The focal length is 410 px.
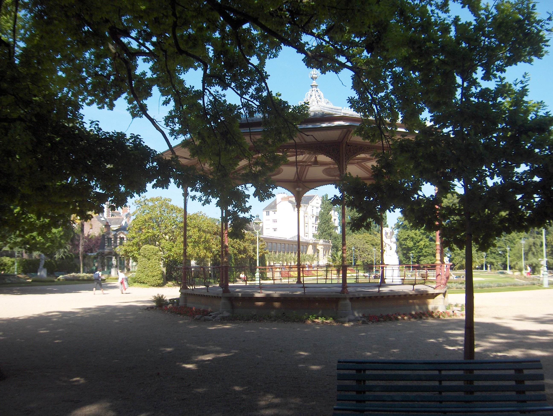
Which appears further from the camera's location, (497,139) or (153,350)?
(153,350)

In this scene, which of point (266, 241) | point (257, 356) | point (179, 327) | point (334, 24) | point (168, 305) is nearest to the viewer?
point (334, 24)

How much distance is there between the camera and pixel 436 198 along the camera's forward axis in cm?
669

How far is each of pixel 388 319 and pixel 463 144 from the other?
9.91 meters

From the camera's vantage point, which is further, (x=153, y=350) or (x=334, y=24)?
(x=153, y=350)

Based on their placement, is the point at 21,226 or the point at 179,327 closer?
the point at 21,226

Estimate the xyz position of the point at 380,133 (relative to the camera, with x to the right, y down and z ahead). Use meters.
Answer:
(2.21, -1.57, 8.80)

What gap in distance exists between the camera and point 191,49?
27.5ft

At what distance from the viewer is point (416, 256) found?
55.4 meters

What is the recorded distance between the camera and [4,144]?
690 cm

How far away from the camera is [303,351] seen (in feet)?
31.6

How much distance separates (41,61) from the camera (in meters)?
8.42

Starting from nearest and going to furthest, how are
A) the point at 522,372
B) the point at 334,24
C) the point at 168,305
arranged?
the point at 522,372 < the point at 334,24 < the point at 168,305

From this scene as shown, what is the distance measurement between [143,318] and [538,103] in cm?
1495

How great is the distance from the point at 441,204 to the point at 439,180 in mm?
960

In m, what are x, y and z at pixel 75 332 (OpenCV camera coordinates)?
(-6.39, 3.95, 13.18)

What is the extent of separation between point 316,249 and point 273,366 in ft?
218

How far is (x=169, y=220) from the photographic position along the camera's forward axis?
37094mm

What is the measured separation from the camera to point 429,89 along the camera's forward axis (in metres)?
6.53

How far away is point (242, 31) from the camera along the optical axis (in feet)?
27.5

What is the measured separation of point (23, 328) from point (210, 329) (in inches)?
254

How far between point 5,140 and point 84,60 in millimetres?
3652

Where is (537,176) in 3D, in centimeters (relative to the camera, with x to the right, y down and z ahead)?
(366, -45, 581)
